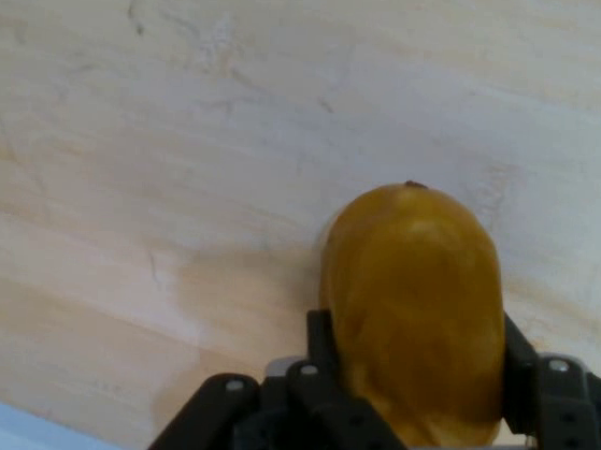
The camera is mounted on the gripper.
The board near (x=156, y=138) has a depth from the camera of 25.0cm.
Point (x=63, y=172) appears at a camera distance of 25.4cm.
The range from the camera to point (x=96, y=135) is 25.2cm.
